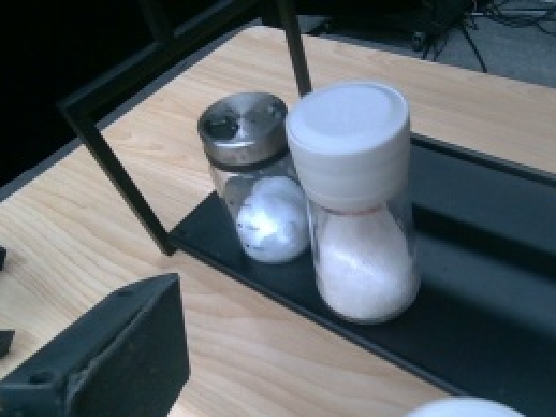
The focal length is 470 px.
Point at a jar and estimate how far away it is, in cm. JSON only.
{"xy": [241, 123], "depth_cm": 26.7}
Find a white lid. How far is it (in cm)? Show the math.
Pixel: (348, 121)
Edges: (347, 82), (347, 209)
Apparent size = 209 - 82 = 127 px
Actual size ~ 6.0 cm
Distance = focal length * actual size / apparent size = 470 * 6.0 / 127 = 22.2 cm
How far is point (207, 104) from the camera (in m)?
0.506
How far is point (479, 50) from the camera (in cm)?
183.6
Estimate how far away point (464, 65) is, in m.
1.791
